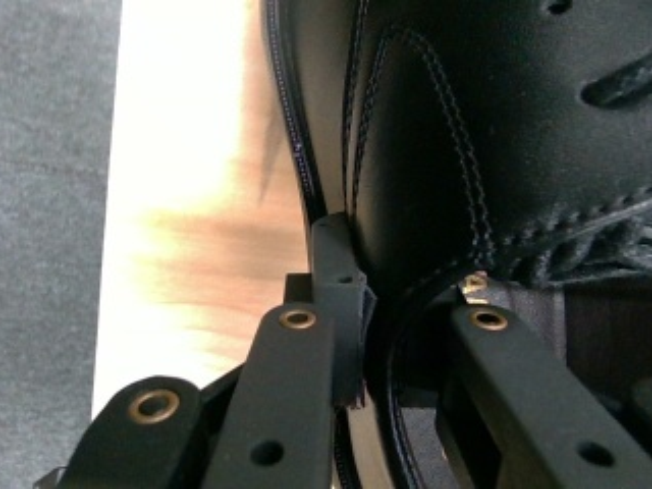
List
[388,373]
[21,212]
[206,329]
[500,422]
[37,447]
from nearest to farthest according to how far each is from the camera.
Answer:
[500,422] < [388,373] < [206,329] < [21,212] < [37,447]

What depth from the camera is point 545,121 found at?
0.212ft

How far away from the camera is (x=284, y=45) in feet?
0.43

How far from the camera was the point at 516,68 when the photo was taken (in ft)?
0.21

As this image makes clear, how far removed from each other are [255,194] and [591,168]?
0.18 metres

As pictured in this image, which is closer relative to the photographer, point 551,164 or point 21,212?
point 551,164

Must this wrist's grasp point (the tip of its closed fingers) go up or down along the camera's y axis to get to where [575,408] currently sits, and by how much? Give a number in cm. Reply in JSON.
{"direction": "down", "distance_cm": 1.9}

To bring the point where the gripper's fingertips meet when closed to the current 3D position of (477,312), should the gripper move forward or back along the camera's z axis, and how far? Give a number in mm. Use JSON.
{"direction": "back", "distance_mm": 32}

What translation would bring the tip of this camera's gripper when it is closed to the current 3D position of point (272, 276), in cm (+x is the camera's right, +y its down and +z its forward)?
(-3.7, 1.5, 12.5)

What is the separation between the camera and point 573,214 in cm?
6.4

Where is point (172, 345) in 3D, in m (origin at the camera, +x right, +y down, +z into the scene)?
(-0.079, 0.052, 0.226)

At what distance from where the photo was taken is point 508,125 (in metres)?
0.07

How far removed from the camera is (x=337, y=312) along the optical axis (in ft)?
0.28

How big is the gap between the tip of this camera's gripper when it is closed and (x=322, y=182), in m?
0.03

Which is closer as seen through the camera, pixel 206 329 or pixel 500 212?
pixel 500 212

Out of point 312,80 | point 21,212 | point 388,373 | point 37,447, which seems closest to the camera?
point 388,373

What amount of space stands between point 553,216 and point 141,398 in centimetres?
6.4

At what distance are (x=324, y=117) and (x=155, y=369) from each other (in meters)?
0.17

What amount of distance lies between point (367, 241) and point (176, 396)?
4.6cm

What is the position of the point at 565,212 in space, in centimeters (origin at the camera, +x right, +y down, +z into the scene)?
(3.5, -0.5, 6.4)

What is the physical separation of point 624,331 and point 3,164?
0.91 meters

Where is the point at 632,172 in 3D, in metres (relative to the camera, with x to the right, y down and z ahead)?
(0.043, -0.010, 0.062)

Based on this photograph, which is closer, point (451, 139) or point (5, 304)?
point (451, 139)

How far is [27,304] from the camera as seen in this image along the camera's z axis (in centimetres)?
80.7

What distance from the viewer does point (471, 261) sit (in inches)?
2.76

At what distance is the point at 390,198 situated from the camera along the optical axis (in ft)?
0.27
